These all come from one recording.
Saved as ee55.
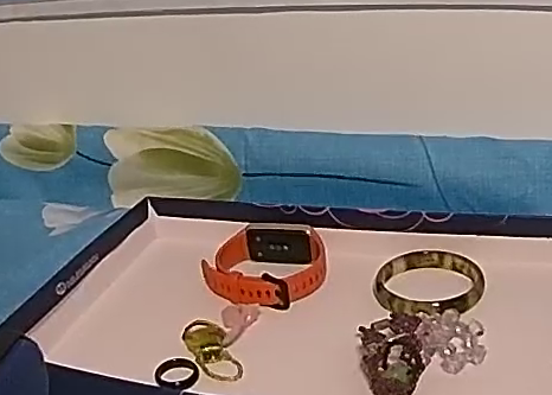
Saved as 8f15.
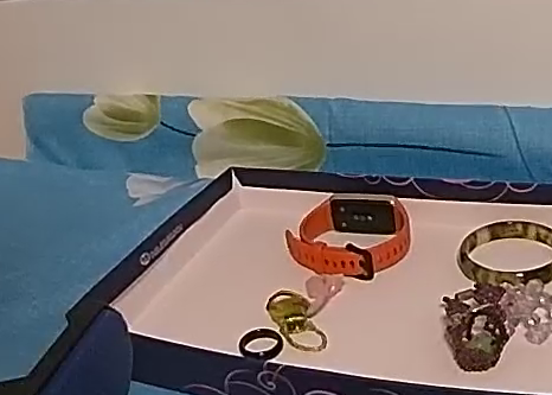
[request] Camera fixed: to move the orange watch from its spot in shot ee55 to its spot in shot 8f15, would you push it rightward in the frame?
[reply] yes
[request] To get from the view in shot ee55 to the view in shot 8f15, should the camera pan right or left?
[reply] left
